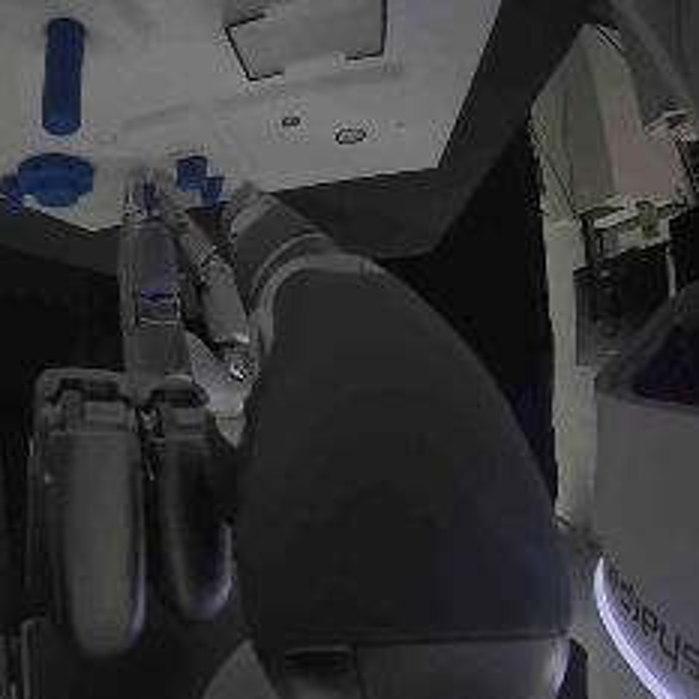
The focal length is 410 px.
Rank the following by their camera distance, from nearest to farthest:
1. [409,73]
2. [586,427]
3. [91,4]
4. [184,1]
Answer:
[91,4] < [184,1] < [409,73] < [586,427]

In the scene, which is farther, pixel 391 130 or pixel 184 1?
pixel 391 130

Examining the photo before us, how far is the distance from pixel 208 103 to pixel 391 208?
32.2 cm

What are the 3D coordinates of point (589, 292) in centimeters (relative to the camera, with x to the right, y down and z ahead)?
(110.6, -19.1, 173.6)

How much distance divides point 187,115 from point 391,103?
13.5 cm

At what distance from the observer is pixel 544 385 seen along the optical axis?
64.73 inches

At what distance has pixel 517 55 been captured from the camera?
223 mm

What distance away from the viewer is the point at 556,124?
1.643 m

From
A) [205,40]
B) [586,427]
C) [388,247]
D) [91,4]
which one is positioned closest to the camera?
[91,4]

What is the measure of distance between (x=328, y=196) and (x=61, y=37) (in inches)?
13.35

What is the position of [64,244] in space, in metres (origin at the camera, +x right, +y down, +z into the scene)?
(-0.366, -0.113, 0.430)

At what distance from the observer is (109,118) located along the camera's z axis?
204 mm

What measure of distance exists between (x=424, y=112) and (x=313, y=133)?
0.268ft

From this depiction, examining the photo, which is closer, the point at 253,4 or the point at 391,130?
the point at 253,4

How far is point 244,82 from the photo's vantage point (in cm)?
20.8

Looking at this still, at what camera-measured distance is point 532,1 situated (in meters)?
0.175

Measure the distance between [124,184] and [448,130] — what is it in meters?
0.274

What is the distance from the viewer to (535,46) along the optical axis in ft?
0.703

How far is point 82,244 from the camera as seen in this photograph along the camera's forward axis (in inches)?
17.44

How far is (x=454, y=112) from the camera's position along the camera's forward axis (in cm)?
28.3

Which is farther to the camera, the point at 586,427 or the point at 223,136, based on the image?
the point at 586,427

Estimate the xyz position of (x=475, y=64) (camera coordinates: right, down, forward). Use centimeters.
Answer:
(8.5, -13.5, 22.6)

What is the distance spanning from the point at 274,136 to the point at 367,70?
8.7 centimetres
